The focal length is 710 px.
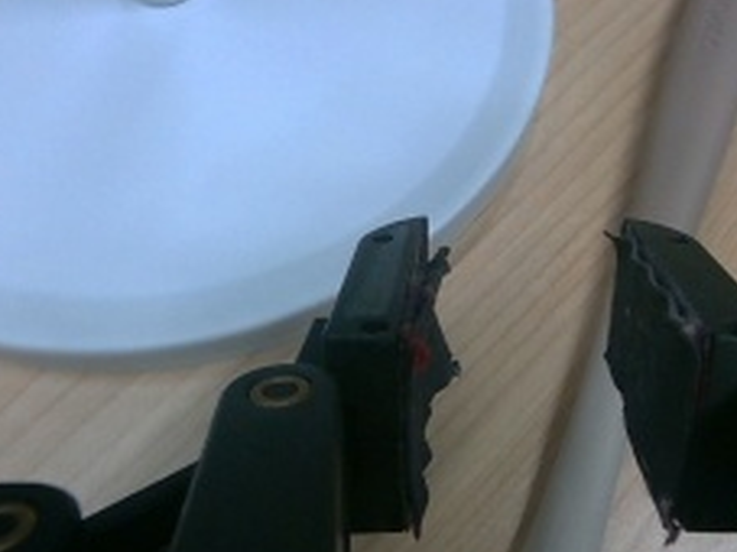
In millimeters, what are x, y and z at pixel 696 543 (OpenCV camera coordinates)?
(70, 57, 144)

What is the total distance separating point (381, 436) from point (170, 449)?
0.092 m

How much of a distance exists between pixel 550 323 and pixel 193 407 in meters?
0.083

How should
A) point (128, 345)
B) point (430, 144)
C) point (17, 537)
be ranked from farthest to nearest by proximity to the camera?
point (430, 144)
point (128, 345)
point (17, 537)

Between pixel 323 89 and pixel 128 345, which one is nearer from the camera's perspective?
pixel 128 345

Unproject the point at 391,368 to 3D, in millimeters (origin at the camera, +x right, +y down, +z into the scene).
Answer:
(3, 10, 77)

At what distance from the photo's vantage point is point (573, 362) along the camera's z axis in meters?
0.161

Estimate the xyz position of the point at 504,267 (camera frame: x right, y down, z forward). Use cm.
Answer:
(3.4, -0.2, 17.1)

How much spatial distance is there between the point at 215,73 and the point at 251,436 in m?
0.141

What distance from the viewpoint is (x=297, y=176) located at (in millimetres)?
176

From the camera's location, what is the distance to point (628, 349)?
0.093 meters

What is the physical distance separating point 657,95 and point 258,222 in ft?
0.380

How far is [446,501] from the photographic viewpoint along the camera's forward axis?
150mm

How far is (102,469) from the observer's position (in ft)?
0.516

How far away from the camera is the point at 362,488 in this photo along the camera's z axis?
81mm

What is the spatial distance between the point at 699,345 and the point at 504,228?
0.345ft

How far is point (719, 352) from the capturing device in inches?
2.78

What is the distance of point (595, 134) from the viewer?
186mm

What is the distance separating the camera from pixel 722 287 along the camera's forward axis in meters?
0.080

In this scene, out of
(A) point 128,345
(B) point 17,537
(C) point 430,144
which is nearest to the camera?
(B) point 17,537

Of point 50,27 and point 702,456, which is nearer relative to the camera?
point 702,456

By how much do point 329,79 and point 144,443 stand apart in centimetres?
9.9

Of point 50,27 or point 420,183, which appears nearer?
point 420,183
